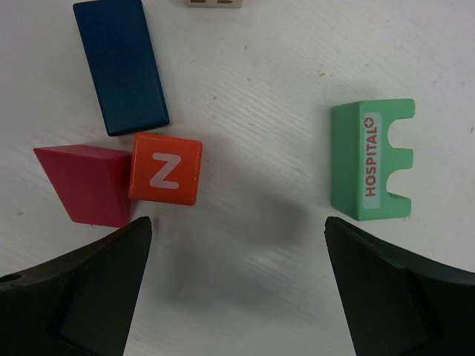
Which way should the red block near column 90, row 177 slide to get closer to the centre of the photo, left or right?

Right

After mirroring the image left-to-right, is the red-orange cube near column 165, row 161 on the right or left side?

Right

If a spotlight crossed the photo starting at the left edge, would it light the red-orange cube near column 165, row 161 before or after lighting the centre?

Before

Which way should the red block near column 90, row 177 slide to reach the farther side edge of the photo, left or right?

Right

